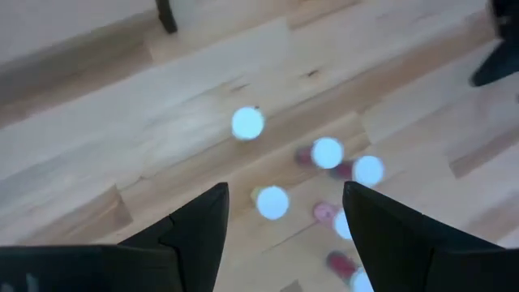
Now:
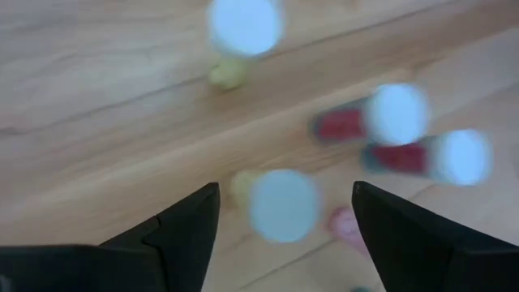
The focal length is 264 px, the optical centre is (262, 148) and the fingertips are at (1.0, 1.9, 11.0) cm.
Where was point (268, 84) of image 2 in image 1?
[268, 135]
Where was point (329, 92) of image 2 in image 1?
[305, 134]
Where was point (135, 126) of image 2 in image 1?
[198, 168]
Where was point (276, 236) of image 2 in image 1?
[277, 223]
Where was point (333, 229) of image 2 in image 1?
[315, 216]
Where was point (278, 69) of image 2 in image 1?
[273, 126]
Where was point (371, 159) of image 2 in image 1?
[333, 172]
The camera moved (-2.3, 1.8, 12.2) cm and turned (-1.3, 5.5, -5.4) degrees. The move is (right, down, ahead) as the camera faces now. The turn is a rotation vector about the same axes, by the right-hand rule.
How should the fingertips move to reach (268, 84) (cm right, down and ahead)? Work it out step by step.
Same point in image 1: (268, 135)
Lens distortion: small
Corrected for the turn = (268, 135) rotated by (1.3, -5.5, 5.4) degrees = (244, 128)
Shift in y = 128 - 84 = 44 px
Pixels from centre = 128 - 148 = -20 px
Depth = (focal length × move down - pixels from centre × move ahead) / shift = (264 × 1.8 - (-20) × 12.2) / 44 = (475.2 - (-244)) / 44 = 719.2 / 44 = 16.3 cm
Right of the camera = (x - centre x) × depth / focal length = (268 - 262) × 16.3 / 264 = 0.4 cm
Down from the camera = (y - centre y) × depth / focal length = (84 - 148) × 16.3 / 264 = -4.0 cm
Offset = (right, down, depth) - fingertips = (0.4, -4.0, 16.3) - (1.0, 1.9, 11.0) = (-0.6, -5.9, 5.3) cm
Is that point where the fingertips would close? no
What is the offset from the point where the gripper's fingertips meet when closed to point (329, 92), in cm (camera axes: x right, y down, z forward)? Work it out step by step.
Same point in image 1: (305, 134)
Lens distortion: small
Corrected for the turn = (305, 134) rotated by (1.3, -5.5, 5.4) degrees = (281, 131)
Shift in x = 281 - 329 = -48 px
Pixels from centre = 281 - 262 = 19 px
Depth = (focal length × move right - pixels from centre × move ahead) / shift = (264 × (-2.3) - 19 × 12.2) / (-48) = (-607.2 - 231.8) / (-48) = -839 / (-48) = 17.5 cm
Right of the camera = (x - centre x) × depth / focal length = (329 - 262) × 17.5 / 264 = 4.4 cm
Down from the camera = (y - centre y) × depth / focal length = (92 - 148) × 17.5 / 264 = -3.7 cm
Offset = (right, down, depth) - fingertips = (4.4, -3.7, 17.5) - (1.0, 1.9, 11.0) = (3.4, -5.6, 6.5) cm
Is that point where the fingertips would close? no
